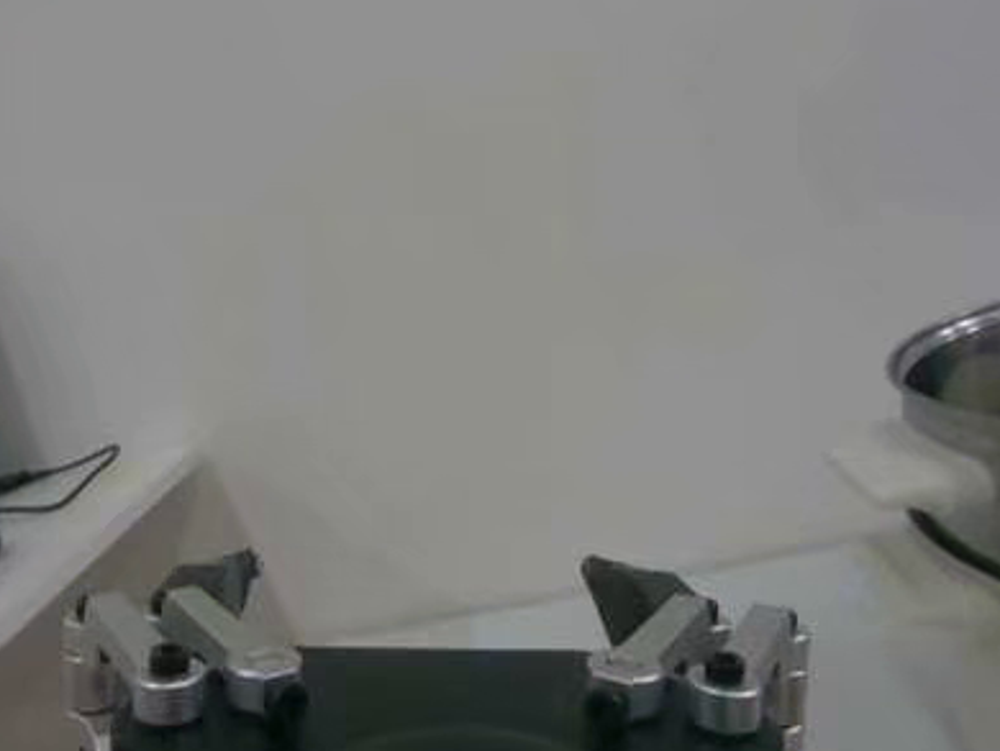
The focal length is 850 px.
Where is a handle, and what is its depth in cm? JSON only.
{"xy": [903, 467], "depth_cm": 37.2}
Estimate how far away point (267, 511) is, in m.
0.779
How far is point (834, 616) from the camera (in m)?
0.601
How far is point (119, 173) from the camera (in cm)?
75.2
